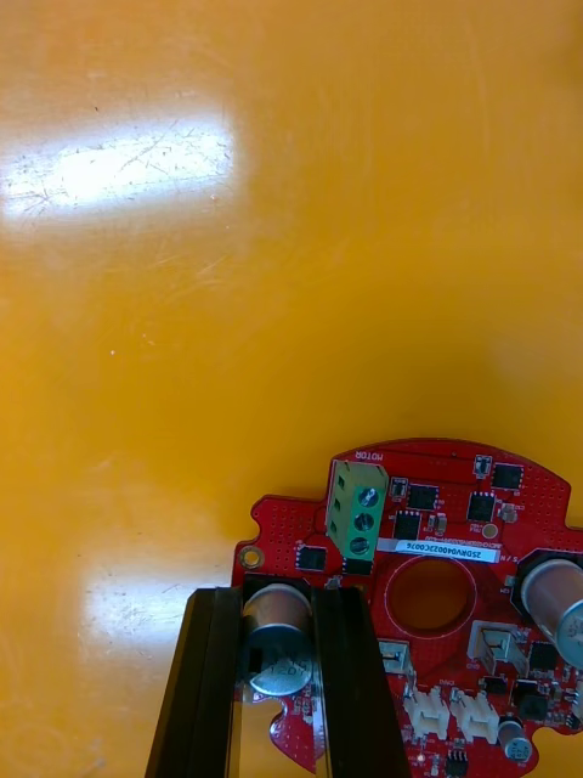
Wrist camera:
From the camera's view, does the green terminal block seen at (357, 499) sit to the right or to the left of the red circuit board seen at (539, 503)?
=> left
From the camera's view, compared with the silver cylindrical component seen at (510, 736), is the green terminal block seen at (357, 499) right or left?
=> left
